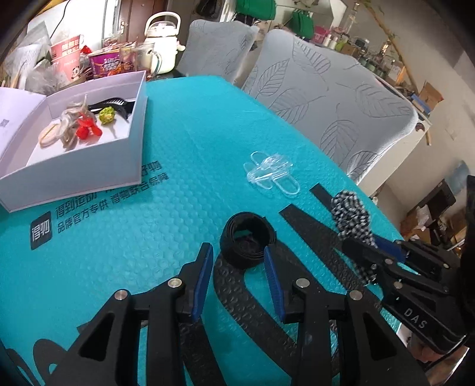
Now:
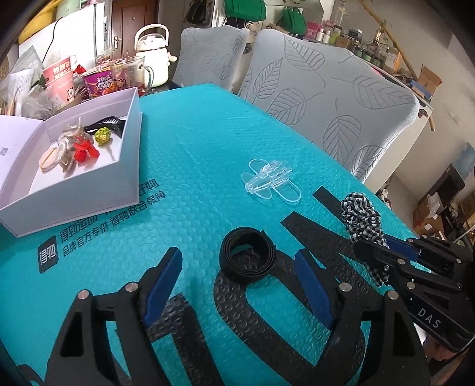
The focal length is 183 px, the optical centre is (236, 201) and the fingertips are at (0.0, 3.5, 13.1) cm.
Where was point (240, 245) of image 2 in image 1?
[241, 231]
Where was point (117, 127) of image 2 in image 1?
[123, 108]
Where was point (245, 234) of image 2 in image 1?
[248, 218]
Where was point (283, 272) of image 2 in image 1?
[280, 259]
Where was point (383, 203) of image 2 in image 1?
[375, 205]
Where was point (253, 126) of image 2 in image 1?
[256, 120]
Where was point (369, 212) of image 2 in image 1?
[359, 211]
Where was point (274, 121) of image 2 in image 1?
[276, 117]
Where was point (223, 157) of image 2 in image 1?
[226, 146]
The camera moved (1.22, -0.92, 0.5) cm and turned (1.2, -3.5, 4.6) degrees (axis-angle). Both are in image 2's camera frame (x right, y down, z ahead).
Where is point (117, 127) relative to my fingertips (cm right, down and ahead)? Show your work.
In image 1: (123, 108)
Lens distortion: too large to triangulate
Depth by eye: about 21.6 cm
Right of the camera: about -17.9 cm
Down from the camera: about -11.0 cm
From the fingertips = (right, down, depth) - fingertips = (-17.9, -11.0, 21.6) - (0.0, 3.5, 13.1) = (-17.9, -14.5, 8.5) cm
Between the fingers? no
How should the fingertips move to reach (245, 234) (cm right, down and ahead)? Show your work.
In image 1: (248, 218)
Lens distortion: small
Corrected for the turn = (248, 218) rotated by (-1.2, 3.5, -4.6) degrees = (261, 221)
Disparity in x = 261 - 245 = 16 px
Pixels from centre = 261 - 236 = 25 px
Depth = (focal length * move right - pixels from centre * move ahead) / disparity = (183 * 1.22 - 25 * 0.5) / 16 = (223.26 - 12.5) / 16 = 210.76 / 16 = 13.2 cm
Right of the camera = (x - centre x) * depth / focal length = (245 - 236) * 13.2 / 183 = 0.6 cm
Down from the camera = (y - centre y) * depth / focal length = (234 - 201) * 13.2 / 183 = 2.4 cm
From the fingertips = (right, down, depth) - fingertips = (0.6, 2.4, 13.2) - (0.0, 3.5, 13.1) = (0.6, -1.1, 0.1) cm
Between the fingers? maybe
